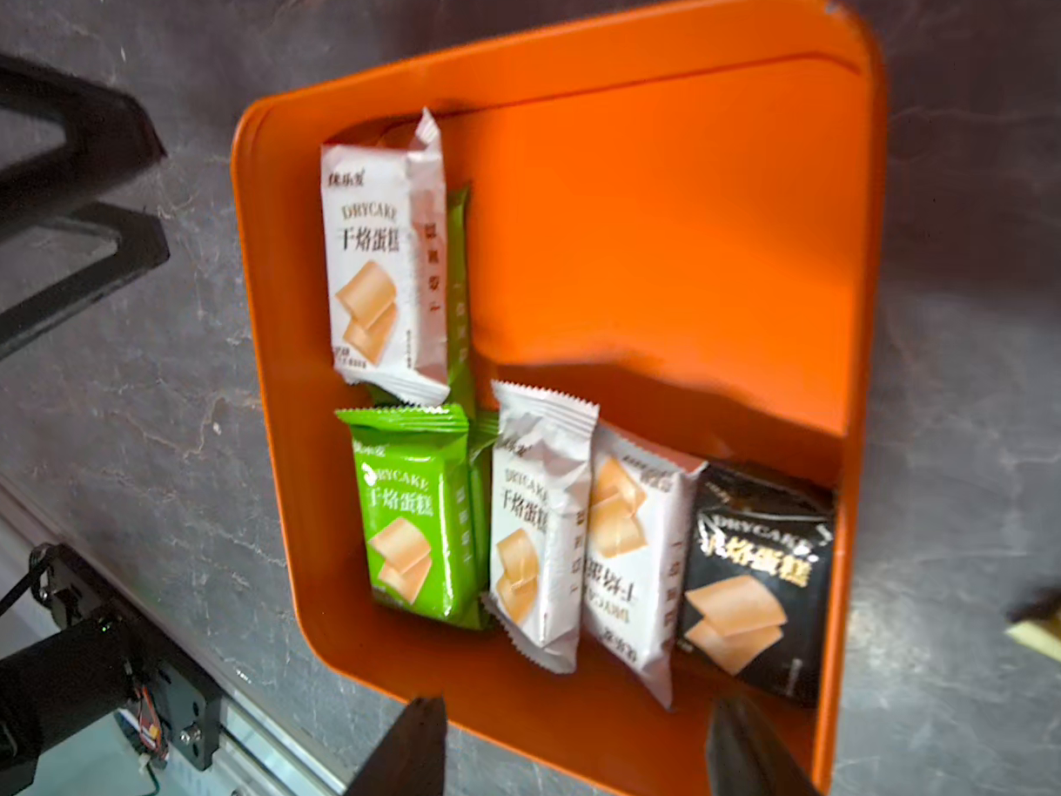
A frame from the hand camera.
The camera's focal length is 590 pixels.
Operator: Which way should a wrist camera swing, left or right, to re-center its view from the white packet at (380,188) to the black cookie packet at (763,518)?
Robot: right
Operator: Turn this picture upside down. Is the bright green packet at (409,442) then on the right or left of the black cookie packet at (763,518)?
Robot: right
